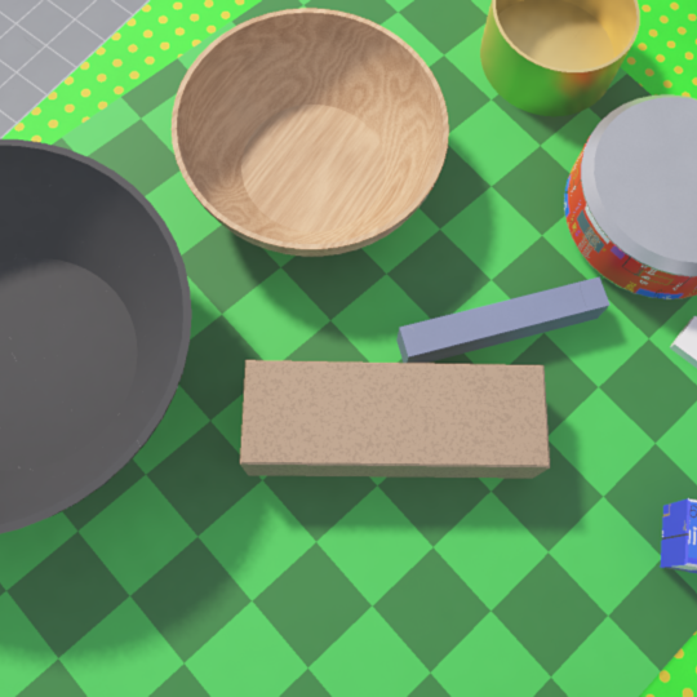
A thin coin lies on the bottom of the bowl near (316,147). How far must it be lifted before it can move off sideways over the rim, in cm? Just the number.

3.5

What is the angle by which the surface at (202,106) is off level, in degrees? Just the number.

63

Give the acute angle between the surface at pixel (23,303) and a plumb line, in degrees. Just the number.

90

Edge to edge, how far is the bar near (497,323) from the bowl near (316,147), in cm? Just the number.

3.6

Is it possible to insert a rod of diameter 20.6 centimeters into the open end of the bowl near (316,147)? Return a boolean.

False

